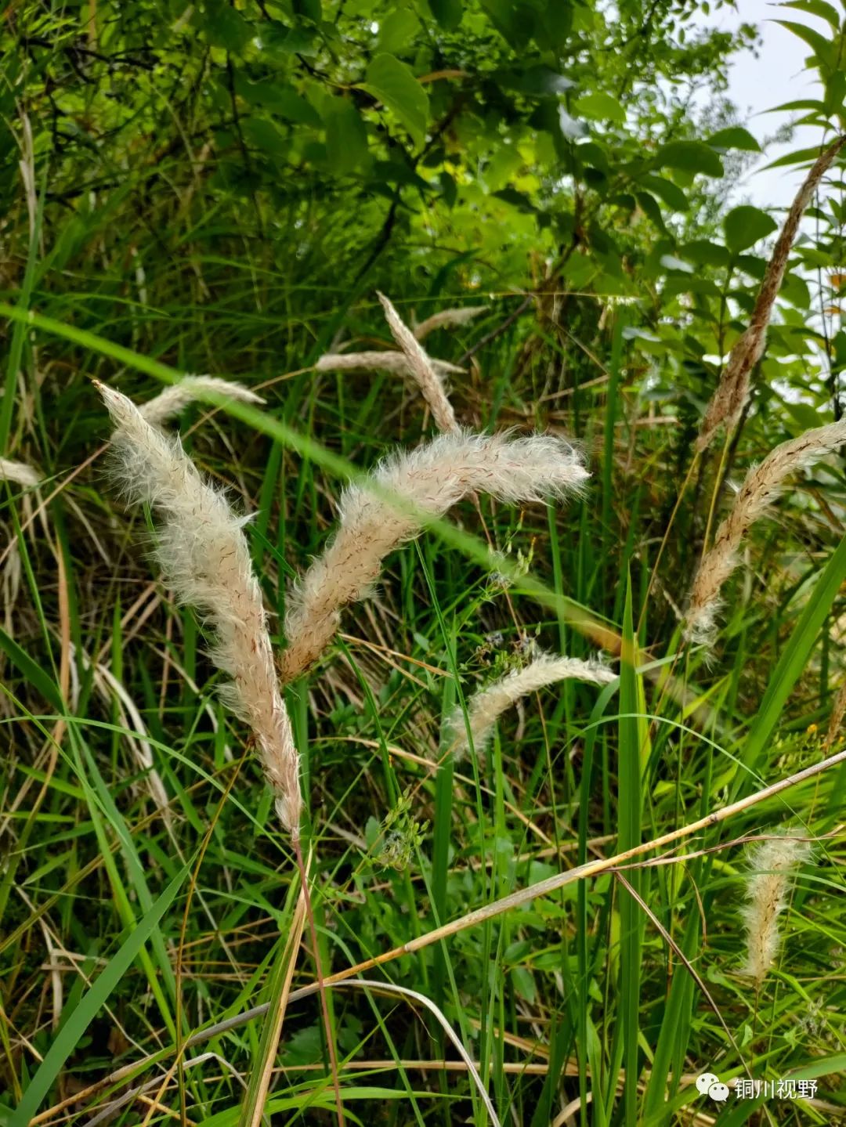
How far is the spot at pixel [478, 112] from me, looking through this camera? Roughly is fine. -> Close to 130 centimetres.
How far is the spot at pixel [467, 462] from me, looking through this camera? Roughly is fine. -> Close to 62 centimetres.
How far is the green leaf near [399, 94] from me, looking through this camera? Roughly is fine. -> Close to 102 centimetres.
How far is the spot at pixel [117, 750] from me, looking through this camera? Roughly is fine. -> Close to 100 centimetres.
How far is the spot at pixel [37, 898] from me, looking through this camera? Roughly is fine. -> Close to 95 centimetres.
